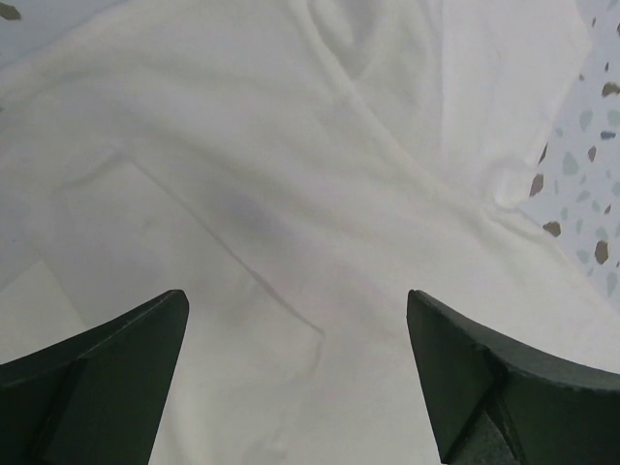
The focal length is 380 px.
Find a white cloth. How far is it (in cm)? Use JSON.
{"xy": [239, 154], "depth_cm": 21.0}
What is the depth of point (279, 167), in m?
0.218
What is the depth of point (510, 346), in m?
0.089
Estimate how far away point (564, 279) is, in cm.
30.5
